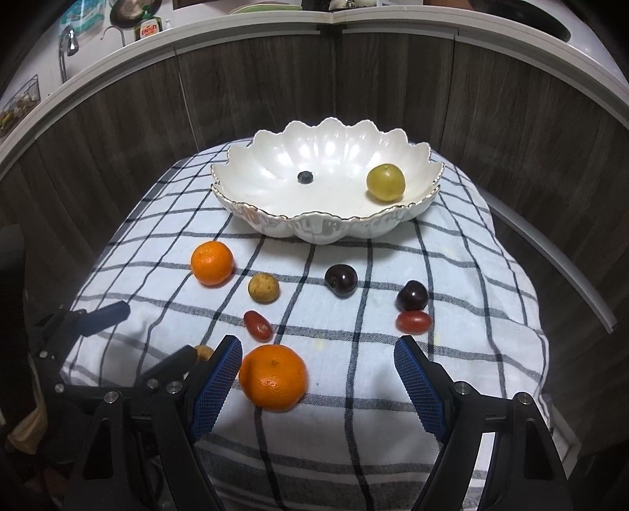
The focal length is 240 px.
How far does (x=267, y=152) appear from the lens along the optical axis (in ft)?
1.12

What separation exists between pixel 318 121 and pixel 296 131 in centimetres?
38.5

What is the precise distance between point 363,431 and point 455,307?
0.13m

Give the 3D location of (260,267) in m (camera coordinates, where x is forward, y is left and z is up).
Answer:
(0.241, 0.059, 0.002)

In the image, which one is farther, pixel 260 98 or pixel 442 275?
pixel 260 98

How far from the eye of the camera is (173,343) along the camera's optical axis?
0.603 feet

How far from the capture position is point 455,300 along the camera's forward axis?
19.7cm

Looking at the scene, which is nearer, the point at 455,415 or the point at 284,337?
the point at 455,415

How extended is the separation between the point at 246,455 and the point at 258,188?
312 millimetres

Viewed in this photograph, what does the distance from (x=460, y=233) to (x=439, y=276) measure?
77 millimetres

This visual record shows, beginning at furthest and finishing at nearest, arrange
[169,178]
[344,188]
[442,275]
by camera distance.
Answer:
[169,178] > [344,188] > [442,275]

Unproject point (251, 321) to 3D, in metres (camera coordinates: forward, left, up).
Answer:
(0.187, 0.054, -0.041)

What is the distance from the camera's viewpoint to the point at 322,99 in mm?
607

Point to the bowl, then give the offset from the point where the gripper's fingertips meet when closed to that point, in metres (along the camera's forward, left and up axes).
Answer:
(275,224), offset (0.077, 0.038, 0.076)

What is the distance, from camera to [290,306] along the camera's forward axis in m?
0.21

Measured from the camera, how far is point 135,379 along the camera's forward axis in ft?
0.50

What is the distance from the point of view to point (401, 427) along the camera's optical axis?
0.13 meters

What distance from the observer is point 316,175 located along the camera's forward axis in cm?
34.4
